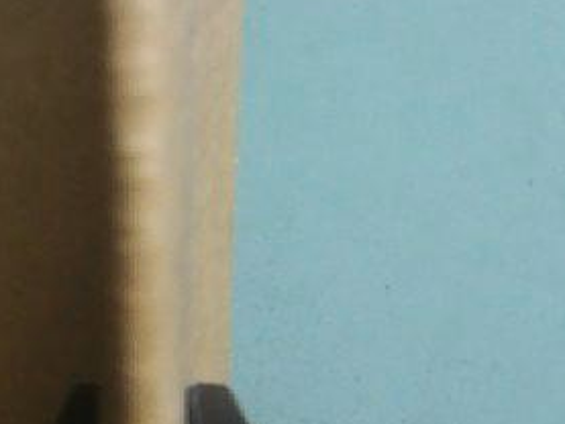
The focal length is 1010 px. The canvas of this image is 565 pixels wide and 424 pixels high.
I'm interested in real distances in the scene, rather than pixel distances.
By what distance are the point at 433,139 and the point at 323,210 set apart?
65 mm

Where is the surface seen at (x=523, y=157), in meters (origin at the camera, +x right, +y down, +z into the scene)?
(0.108, -0.025, 0.482)

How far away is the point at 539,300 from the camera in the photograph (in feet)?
1.50

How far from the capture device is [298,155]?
1.495 feet

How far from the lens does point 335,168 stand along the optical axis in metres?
0.46

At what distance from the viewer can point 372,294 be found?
1.445ft

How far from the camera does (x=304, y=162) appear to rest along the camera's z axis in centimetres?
45.5

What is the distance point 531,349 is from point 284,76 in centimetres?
16.0

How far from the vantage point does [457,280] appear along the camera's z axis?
1.484 ft

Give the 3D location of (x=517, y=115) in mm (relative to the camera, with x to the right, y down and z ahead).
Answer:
(107, -45, 490)

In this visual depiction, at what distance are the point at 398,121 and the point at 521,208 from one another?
2.61 inches

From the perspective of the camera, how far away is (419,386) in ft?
1.42

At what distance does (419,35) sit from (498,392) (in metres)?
0.17

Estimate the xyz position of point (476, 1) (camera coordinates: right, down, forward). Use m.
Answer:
(0.093, -0.103, 0.508)

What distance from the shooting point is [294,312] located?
0.43 m

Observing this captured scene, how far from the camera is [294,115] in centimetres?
46.2
